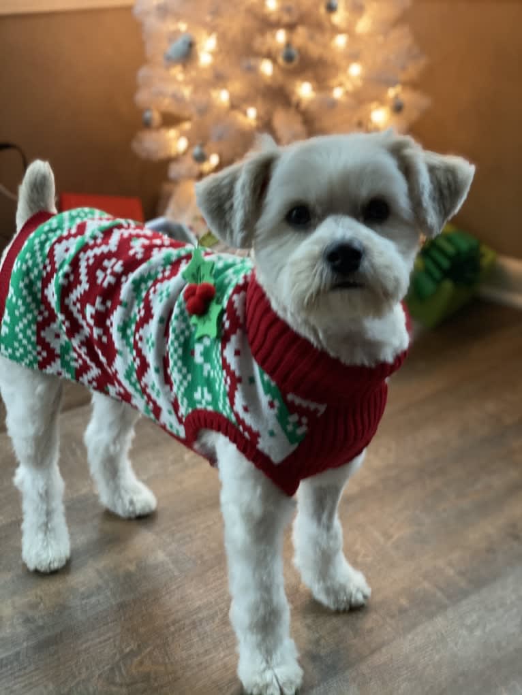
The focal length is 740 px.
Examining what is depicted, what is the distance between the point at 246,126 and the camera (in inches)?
96.0

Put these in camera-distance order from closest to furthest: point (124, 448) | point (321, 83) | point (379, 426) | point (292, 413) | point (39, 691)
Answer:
point (292, 413)
point (39, 691)
point (124, 448)
point (379, 426)
point (321, 83)

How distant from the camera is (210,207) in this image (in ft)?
3.70

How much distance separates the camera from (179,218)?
266cm

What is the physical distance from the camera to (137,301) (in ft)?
4.17

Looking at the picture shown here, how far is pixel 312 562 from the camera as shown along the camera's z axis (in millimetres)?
1463

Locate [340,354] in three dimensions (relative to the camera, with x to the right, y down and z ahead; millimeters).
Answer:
(120, 11, 1115)

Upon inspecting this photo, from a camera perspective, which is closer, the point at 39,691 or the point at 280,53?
the point at 39,691

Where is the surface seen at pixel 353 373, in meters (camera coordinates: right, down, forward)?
(0.14, 0.04, 1.12)

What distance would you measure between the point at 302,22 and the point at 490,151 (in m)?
0.87

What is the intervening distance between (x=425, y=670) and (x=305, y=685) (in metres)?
0.22

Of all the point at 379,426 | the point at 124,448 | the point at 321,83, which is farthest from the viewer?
the point at 321,83

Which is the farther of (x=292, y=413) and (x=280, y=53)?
(x=280, y=53)

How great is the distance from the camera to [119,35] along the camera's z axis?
9.14 ft

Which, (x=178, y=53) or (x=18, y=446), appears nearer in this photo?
(x=18, y=446)

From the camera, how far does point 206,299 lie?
119 centimetres

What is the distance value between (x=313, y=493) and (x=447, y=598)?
37 cm

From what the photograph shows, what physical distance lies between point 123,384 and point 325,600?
1.95ft

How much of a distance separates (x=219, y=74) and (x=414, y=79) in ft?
2.80

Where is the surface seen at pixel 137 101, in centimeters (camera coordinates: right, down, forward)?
(-43, -86, 258)

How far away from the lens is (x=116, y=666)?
136 cm

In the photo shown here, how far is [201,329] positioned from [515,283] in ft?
6.26

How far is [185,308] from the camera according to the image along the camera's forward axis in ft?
3.95
